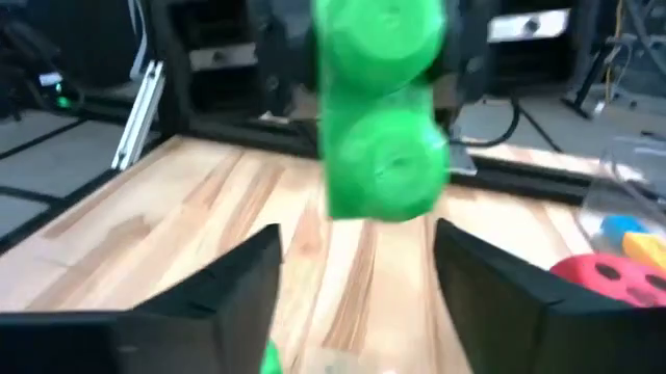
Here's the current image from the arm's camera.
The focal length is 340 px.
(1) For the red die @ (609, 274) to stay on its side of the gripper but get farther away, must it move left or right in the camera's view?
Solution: right
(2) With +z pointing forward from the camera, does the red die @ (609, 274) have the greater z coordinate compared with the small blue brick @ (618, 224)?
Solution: no
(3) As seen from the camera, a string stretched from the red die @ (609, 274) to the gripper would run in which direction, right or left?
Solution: left
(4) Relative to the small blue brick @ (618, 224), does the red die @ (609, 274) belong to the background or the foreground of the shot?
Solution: the foreground
